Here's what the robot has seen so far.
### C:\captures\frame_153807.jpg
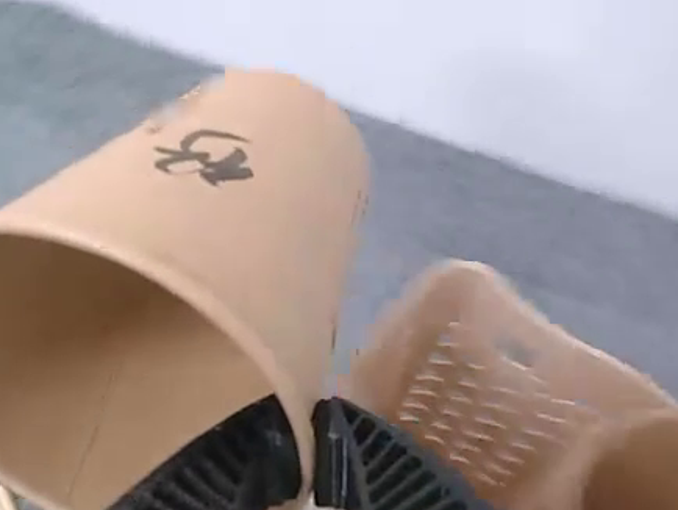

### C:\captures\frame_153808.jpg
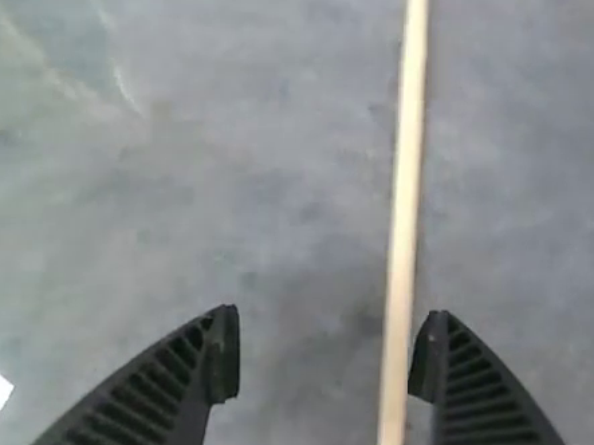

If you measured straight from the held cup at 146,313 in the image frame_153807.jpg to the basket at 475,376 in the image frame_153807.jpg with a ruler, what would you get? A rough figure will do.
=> About 143 millimetres.
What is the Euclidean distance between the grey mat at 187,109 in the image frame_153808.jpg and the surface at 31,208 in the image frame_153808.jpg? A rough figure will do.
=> About 46 millimetres.
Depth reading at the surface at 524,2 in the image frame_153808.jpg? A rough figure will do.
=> About 167 millimetres.
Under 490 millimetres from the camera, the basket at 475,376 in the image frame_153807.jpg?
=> Yep.
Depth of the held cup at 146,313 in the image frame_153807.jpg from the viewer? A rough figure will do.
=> About 182 millimetres.
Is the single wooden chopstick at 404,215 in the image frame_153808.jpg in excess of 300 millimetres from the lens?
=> Nope.
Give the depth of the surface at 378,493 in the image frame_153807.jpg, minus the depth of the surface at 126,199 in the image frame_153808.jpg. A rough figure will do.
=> -49 millimetres.
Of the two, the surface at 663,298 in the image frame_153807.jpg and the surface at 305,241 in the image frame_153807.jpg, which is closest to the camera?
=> The surface at 305,241 in the image frame_153807.jpg.
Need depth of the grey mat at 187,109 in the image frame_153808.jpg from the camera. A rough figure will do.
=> About 155 millimetres.
